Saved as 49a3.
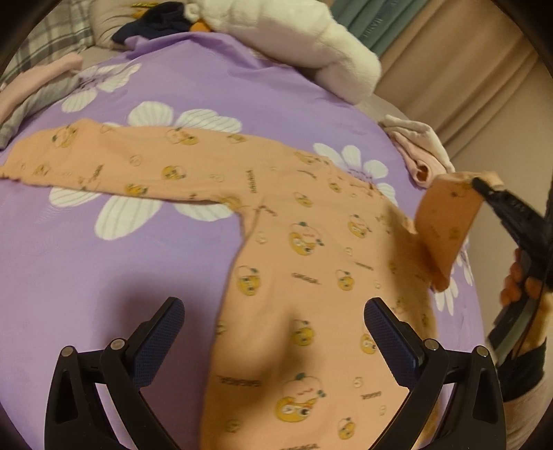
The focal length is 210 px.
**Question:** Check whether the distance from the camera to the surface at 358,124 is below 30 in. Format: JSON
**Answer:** {"value": true}

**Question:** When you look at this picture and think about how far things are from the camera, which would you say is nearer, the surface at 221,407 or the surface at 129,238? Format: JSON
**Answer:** {"value": "surface at 221,407"}

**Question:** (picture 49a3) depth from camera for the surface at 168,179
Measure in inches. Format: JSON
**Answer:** {"value_in": 7.6}

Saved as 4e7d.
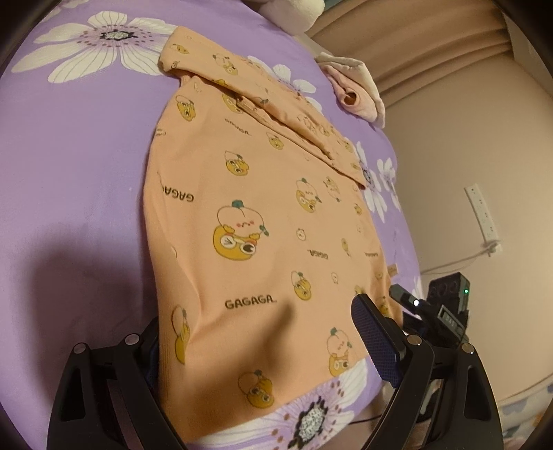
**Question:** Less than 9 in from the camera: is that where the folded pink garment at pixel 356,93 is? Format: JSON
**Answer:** {"value": false}

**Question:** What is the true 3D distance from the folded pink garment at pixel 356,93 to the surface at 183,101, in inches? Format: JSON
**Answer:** {"value_in": 21.2}

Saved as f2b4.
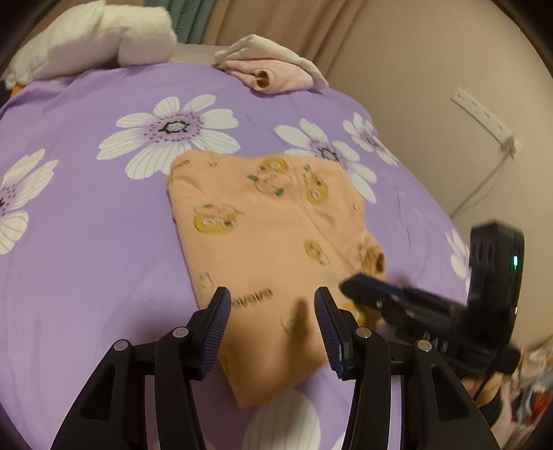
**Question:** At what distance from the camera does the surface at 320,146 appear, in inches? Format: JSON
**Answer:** {"value_in": 16.0}

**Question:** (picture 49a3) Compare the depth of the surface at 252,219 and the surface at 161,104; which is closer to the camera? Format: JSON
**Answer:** {"value": "surface at 252,219"}

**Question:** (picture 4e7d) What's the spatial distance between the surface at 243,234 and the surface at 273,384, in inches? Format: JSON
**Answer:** {"value_in": 4.1}

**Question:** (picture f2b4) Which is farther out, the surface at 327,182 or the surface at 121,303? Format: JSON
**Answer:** {"value": "surface at 327,182"}

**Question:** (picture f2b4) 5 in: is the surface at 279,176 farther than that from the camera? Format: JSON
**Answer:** {"value": true}

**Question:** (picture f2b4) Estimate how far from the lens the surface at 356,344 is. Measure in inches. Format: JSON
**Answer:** {"value_in": 2.7}

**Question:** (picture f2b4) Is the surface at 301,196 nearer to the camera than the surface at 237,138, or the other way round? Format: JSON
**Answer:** {"value": "surface at 301,196"}

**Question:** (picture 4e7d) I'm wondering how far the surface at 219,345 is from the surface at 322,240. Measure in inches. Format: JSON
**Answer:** {"value_in": 6.1}

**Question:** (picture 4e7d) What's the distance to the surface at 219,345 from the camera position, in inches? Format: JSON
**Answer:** {"value_in": 4.1}

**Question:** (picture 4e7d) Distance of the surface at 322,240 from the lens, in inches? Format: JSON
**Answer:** {"value_in": 8.8}

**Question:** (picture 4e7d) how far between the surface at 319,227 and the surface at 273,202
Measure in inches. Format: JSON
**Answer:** {"value_in": 2.7}

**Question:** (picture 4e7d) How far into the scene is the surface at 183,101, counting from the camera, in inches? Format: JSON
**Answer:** {"value_in": 5.5}

